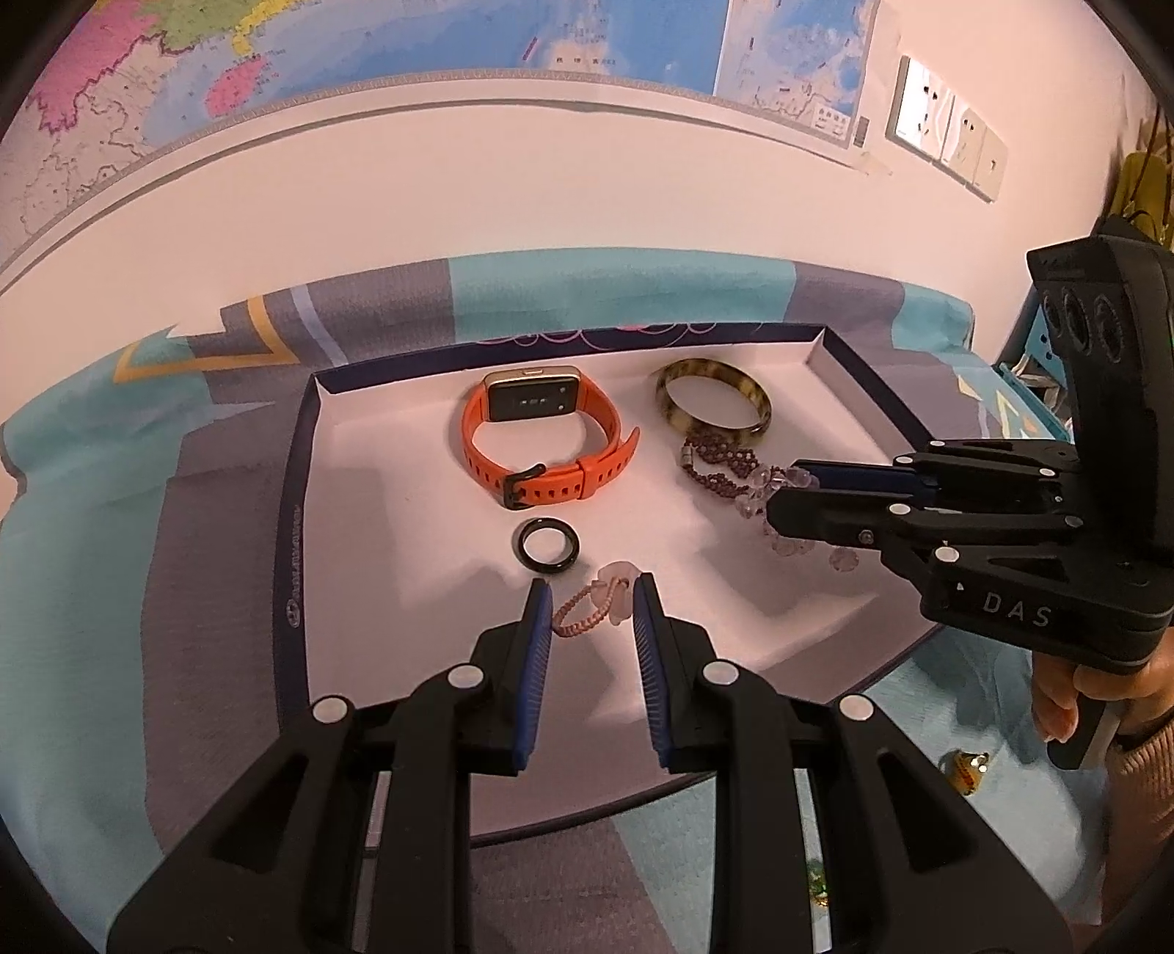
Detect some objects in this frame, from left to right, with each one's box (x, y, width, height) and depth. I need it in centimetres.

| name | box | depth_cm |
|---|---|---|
| orange smartwatch | [462, 366, 177, 144] | 19.3 |
| tortoiseshell bangle | [656, 358, 116, 88] | 20.9 |

